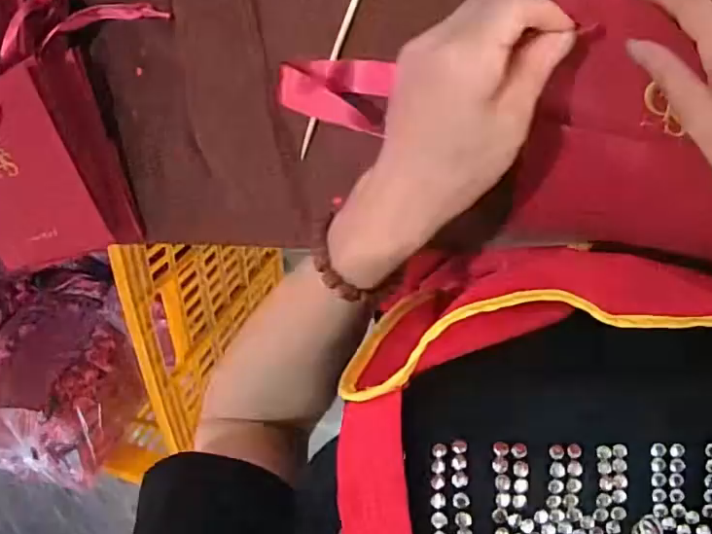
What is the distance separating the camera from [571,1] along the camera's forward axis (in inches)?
10.43

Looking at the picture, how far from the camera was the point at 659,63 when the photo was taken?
23.9cm

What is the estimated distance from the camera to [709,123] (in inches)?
8.54

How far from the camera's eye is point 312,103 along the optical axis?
1.014ft

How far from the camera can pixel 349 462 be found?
0.618 ft

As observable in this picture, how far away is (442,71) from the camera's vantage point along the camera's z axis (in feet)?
0.78

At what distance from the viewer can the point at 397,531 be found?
0.540 ft

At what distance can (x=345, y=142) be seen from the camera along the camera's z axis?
1.138 ft
